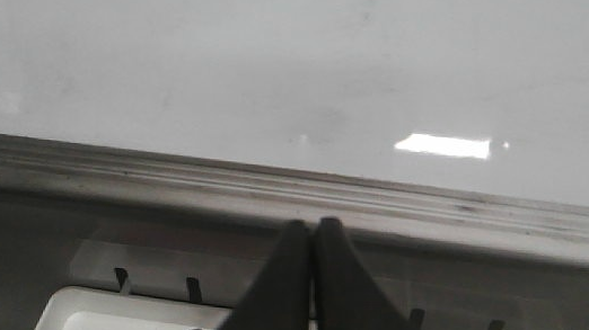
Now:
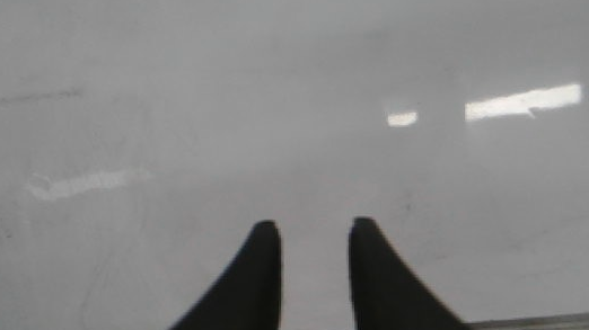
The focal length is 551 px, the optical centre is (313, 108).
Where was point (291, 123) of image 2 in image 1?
out of view
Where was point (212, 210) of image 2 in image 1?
out of view
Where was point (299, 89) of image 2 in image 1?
out of view
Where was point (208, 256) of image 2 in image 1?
[77, 16]
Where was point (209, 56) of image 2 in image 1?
out of view
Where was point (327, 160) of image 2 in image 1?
out of view
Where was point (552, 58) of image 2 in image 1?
out of view
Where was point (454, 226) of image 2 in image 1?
[419, 55]
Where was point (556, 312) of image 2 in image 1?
[514, 194]
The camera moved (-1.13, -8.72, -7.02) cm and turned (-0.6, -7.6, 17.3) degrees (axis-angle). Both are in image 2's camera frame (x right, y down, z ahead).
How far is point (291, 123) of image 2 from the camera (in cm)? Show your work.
Same point in image 1: out of view, so can't triangulate
Estimated depth: about 26.7 cm
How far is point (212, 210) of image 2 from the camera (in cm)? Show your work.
Same point in image 1: out of view, so can't triangulate
Estimated depth: about 27.8 cm
